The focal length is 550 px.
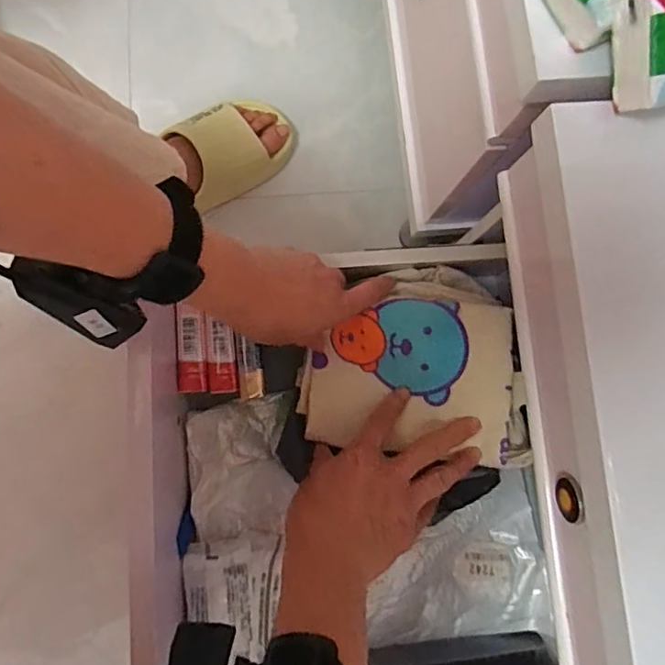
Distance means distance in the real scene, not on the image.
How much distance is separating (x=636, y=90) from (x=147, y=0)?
639mm

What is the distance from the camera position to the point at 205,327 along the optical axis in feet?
1.422

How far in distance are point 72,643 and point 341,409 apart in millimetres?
391

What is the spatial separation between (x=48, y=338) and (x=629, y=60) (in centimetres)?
59.1

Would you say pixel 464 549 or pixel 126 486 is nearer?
pixel 464 549

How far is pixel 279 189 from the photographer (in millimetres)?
655

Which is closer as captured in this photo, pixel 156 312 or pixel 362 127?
pixel 156 312

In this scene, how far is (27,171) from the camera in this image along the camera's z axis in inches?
7.50

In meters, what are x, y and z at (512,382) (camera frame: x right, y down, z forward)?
(0.131, 0.035, 0.416)

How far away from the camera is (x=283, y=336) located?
1.231ft

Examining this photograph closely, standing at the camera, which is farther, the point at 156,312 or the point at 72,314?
the point at 156,312

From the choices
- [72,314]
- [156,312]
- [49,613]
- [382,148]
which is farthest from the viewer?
[382,148]

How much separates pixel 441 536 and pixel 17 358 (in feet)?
1.579

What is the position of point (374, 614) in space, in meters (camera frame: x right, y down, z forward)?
(0.032, 0.218, 0.447)

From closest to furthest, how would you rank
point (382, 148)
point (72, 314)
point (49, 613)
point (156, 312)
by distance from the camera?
point (72, 314) → point (156, 312) → point (49, 613) → point (382, 148)

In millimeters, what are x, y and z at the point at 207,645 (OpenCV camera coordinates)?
(-60, 149, 271)

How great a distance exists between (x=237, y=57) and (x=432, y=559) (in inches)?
24.01

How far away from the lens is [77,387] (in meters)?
0.610

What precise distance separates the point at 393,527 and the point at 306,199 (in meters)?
0.419

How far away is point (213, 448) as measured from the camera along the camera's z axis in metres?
0.444

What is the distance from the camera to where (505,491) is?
45.9 cm

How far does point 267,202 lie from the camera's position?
64.9 cm

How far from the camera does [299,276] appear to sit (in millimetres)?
360
